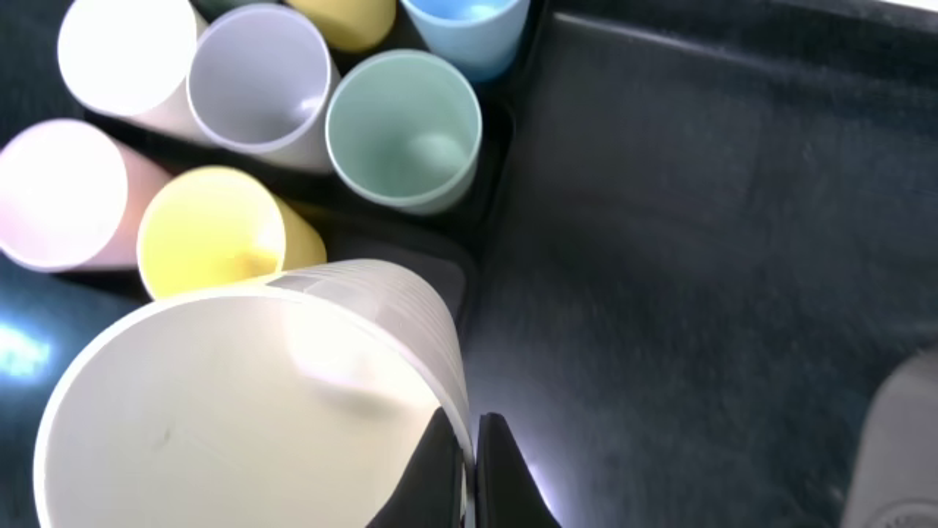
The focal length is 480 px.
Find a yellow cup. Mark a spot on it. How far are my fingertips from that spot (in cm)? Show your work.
Where the fingertips would meet: at (468, 439), depth: about 9.7 cm
Yellow cup: at (213, 233), depth: about 24.9 cm
Forward = object depth - fingertip depth = 24.9 - 9.7 = 15.2 cm
Right of the fingertips: about -13.3 cm
Down from the fingertips: about -5.3 cm
Distance = sqrt(forward^2 + right^2 + down^2) = sqrt(15.2^2 + (-13.3)^2 + (-5.3)^2) = 20.9 cm
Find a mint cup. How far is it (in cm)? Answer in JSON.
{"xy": [403, 131], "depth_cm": 28.3}
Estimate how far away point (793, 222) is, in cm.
30.2
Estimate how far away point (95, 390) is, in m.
0.093
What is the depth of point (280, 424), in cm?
14.0
